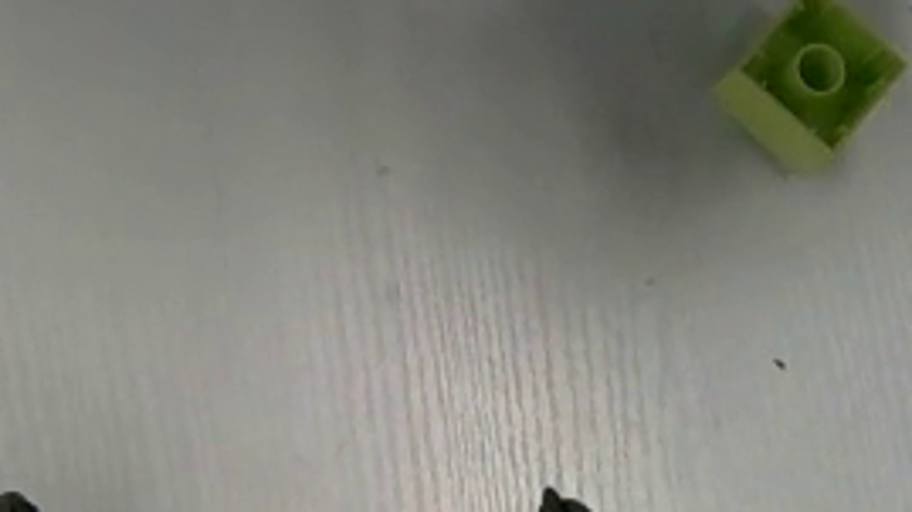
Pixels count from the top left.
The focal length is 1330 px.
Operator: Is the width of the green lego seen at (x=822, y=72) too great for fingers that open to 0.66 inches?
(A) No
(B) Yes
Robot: (B) Yes
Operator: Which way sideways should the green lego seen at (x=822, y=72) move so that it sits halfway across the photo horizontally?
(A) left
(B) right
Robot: (A) left
